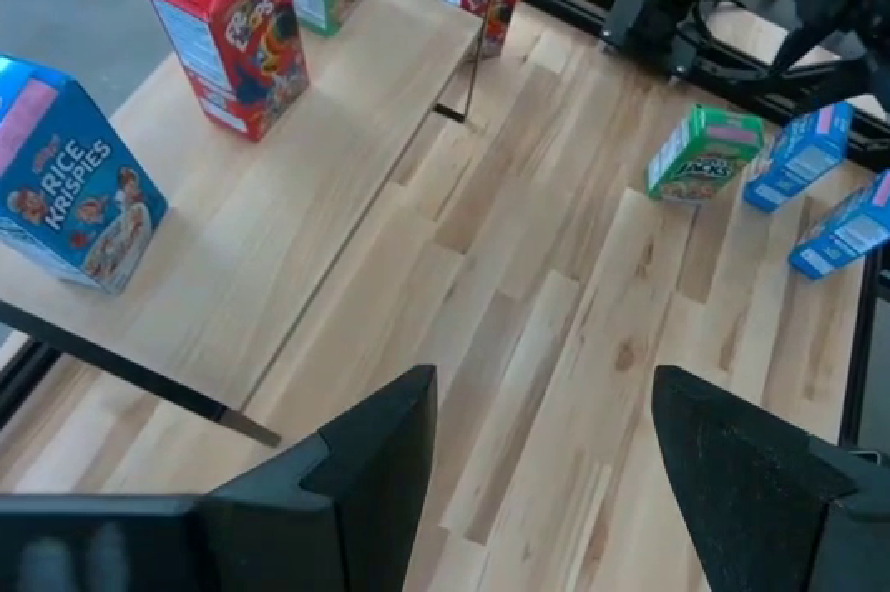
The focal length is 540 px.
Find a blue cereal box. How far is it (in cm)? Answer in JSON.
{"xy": [65, 201], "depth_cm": 28.3}
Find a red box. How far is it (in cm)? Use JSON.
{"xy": [231, 30], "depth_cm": 31.9}
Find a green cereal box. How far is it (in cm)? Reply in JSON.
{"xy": [711, 145], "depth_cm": 54.9}
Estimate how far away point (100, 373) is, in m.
0.464
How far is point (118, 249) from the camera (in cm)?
33.4
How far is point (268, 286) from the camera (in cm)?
37.1
